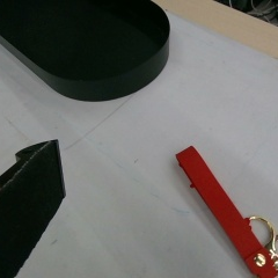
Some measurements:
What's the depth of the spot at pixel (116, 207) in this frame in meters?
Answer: 0.198 meters
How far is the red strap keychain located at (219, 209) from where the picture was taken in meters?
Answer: 0.177 meters
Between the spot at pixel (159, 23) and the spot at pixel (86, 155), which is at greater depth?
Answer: the spot at pixel (159, 23)
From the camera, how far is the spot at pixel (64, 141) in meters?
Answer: 0.237 meters
